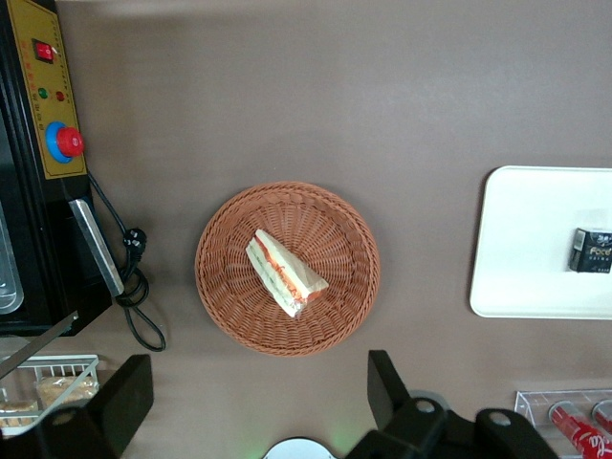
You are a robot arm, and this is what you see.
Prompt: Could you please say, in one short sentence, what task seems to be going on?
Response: A gripper seems to be picking up or placing food items on a table.

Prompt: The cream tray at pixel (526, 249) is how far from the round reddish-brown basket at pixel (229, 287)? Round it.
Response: 0.51 m

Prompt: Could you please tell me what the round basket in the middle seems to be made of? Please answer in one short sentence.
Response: It seems to be made of woven wicker or a similar material.

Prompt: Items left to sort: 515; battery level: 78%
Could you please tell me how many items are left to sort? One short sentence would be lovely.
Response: There are 515 items left to sort.

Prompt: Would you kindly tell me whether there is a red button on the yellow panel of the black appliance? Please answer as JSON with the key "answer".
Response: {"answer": "yes"}

